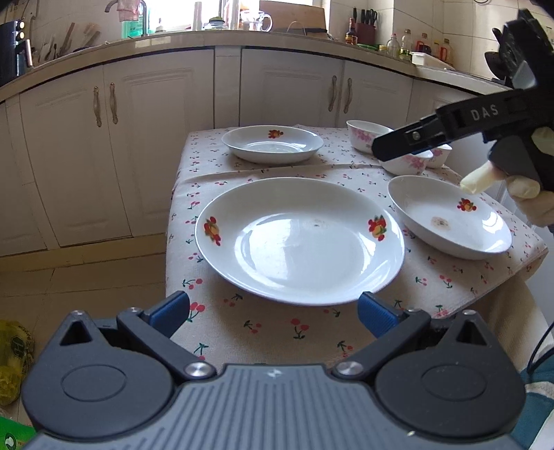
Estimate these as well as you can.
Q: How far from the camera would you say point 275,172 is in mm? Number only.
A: 372
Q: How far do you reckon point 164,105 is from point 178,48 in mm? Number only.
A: 196
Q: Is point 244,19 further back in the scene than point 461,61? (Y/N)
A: N.
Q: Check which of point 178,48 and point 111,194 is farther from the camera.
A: point 111,194
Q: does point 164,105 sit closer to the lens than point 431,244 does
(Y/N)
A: N.
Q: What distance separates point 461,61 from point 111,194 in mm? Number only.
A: 1863
